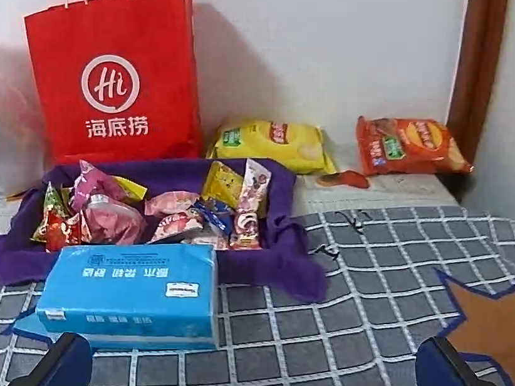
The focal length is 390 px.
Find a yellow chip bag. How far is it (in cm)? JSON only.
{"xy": [294, 144], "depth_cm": 57.4}
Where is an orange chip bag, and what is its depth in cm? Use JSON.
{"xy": [391, 144], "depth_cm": 58.2}
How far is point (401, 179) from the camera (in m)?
0.581
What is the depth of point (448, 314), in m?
0.351
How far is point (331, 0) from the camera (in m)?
0.516
